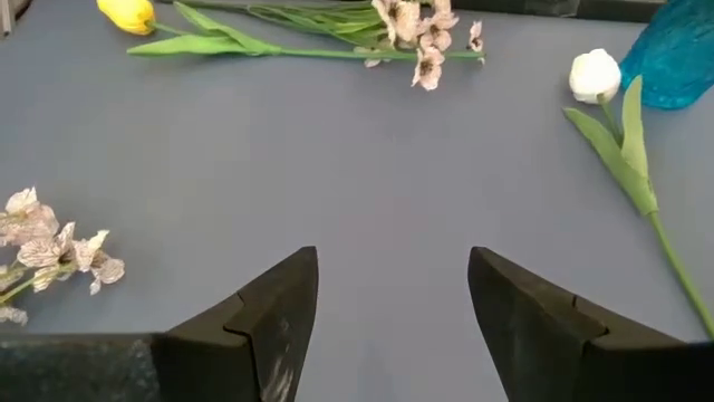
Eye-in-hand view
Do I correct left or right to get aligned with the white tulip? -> right
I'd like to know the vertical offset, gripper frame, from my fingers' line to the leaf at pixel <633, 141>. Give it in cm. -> up 1.0 centimeters
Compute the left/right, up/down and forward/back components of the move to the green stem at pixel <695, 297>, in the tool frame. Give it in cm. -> right 17.6 centimeters, down 6.5 centimeters and forward 7.3 centimeters
